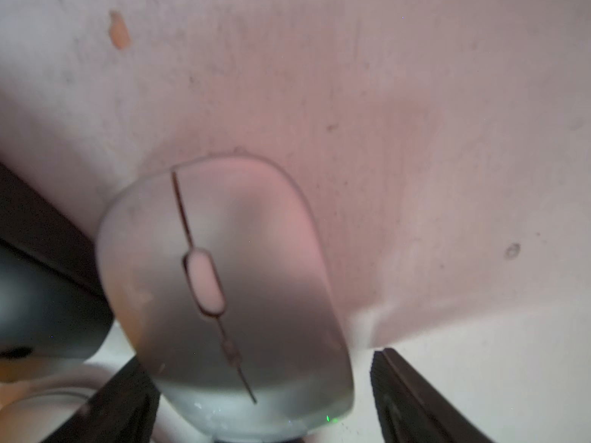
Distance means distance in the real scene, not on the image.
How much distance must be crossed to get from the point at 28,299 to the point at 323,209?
79 mm

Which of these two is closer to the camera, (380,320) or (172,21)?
(172,21)

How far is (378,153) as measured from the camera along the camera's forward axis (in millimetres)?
72

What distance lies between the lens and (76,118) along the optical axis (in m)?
0.058

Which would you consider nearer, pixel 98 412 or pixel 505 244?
pixel 98 412

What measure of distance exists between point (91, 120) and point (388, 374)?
106mm

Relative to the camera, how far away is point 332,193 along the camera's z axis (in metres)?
0.076

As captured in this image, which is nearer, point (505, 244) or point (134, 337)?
point (134, 337)

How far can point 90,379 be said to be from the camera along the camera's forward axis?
0.317 ft

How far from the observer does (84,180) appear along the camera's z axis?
64mm

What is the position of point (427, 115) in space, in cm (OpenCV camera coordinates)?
(3.4, -2.6, 7.0)

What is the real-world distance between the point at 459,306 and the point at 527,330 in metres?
0.037

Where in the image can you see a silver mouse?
(229, 267)

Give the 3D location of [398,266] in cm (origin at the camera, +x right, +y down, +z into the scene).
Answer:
(3.5, 1.4, 9.1)

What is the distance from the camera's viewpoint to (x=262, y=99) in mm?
62

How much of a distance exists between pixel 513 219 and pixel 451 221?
0.067ft

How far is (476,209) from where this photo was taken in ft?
0.278

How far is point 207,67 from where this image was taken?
0.057 meters
